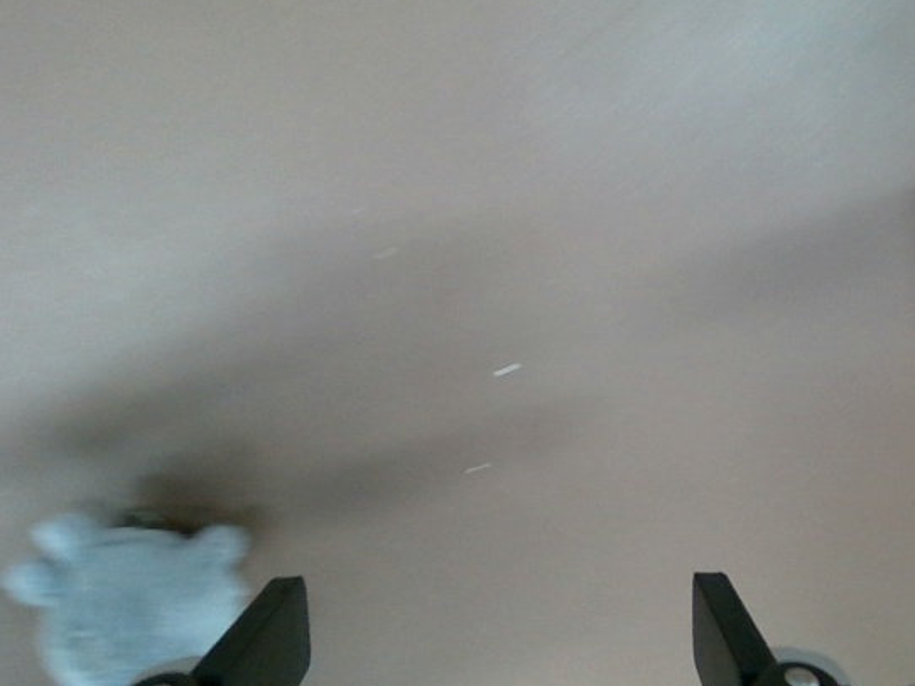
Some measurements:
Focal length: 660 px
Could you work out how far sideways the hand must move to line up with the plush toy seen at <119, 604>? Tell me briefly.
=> Around 207mm left.
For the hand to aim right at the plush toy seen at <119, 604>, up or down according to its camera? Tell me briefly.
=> The answer is down.
